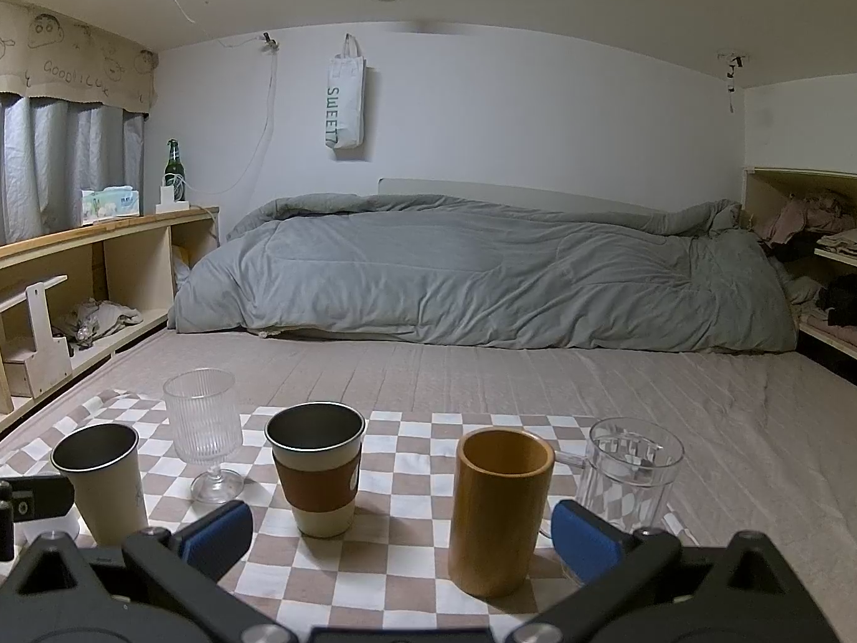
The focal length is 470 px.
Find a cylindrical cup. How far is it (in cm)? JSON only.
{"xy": [321, 455], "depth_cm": 34.9}
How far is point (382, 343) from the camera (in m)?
1.135
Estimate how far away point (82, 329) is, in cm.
87.8
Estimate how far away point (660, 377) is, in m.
0.967
